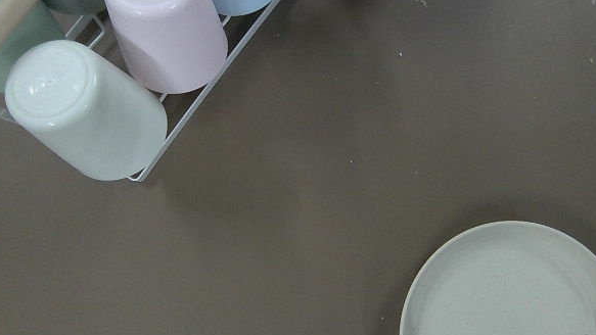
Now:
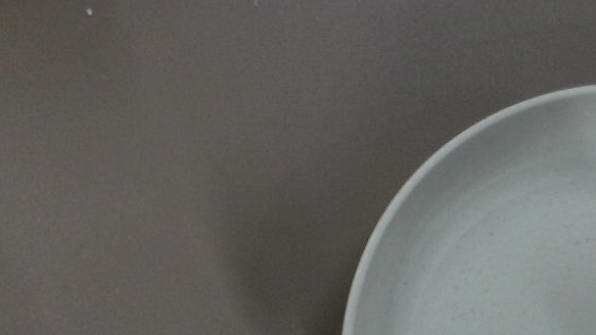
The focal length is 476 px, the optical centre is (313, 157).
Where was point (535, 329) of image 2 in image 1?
out of view
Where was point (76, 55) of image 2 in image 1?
[369, 175]
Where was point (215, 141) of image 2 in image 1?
[415, 222]
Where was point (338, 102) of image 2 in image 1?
[471, 217]
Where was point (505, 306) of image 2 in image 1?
[523, 325]
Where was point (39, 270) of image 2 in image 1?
[341, 256]
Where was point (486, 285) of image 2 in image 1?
[517, 313]
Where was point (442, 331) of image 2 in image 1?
[492, 326]
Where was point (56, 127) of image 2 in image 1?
[357, 202]
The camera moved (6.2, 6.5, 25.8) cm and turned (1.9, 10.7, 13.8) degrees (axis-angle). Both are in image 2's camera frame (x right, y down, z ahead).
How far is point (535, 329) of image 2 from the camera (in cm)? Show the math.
Same point in image 1: out of view, so can't triangulate
Depth ≈ 18.4 cm
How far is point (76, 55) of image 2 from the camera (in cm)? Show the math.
Same point in image 1: (369, 175)
Lens distortion: small
With the camera's turn undone = (369, 175) rotated by (-1.9, -10.7, -13.8) degrees = (285, 187)
Disparity in x = 285 - 76 = 209 px
Pixels from centre = 285 - 313 = -28 px
Depth = (focal length · move right - pixels from centre · move ahead) / disparity = (476 · 6.2 - (-28) · 25.8) / 209 = (2951.2 - (-722.4)) / 209 = 3673.6 / 209 = 17.6 cm
